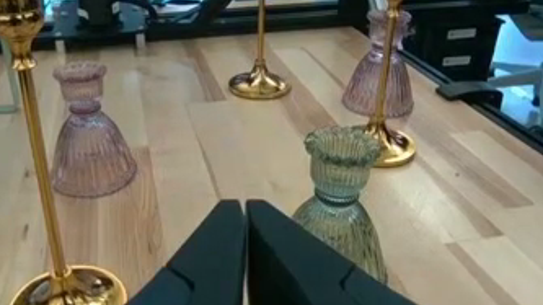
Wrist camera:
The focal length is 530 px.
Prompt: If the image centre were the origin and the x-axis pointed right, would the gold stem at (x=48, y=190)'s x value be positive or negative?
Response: negative

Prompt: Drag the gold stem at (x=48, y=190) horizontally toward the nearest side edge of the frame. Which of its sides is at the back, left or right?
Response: right

